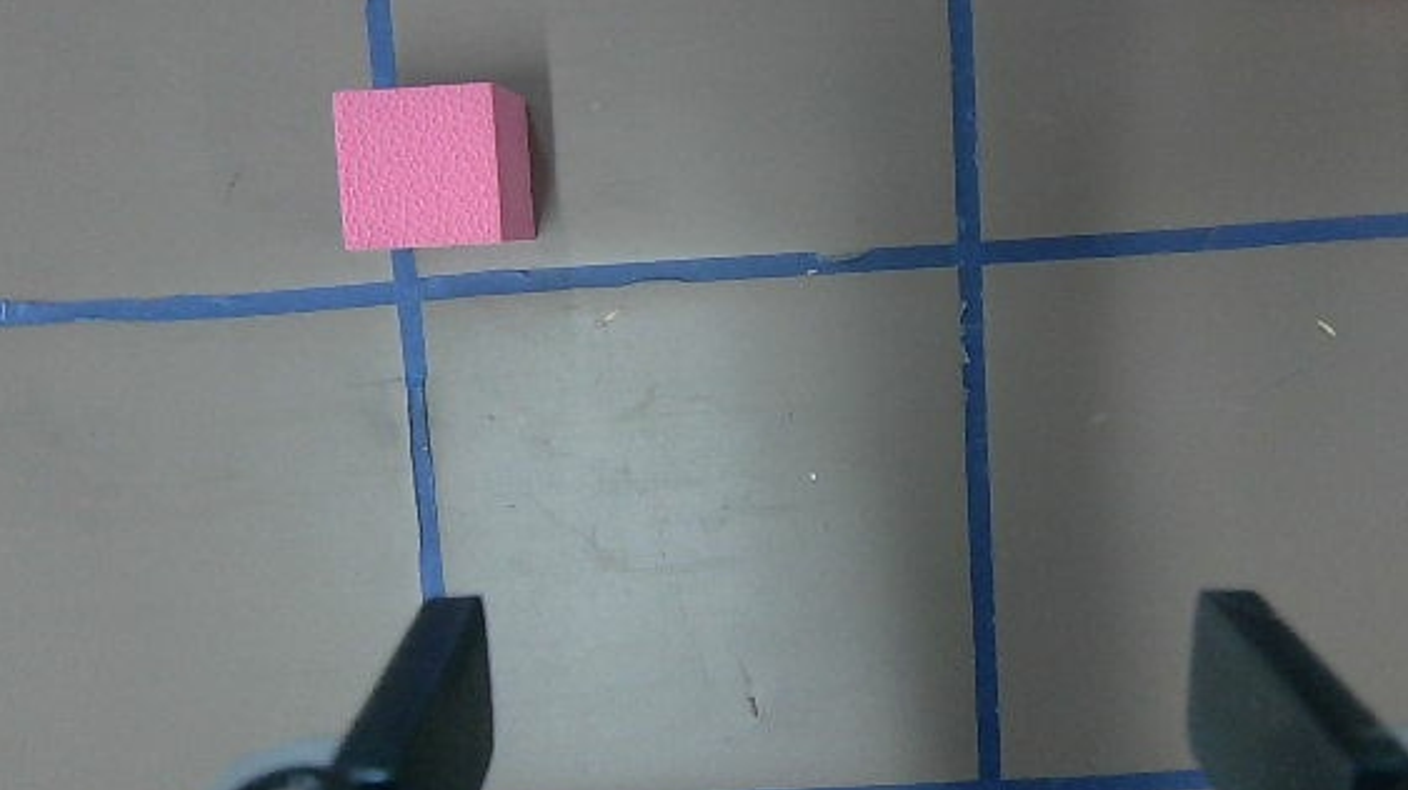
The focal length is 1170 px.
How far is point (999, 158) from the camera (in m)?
0.483
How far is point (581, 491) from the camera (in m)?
0.504
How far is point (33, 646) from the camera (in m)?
0.519
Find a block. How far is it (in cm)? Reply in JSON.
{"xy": [431, 158], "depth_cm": 43.0}
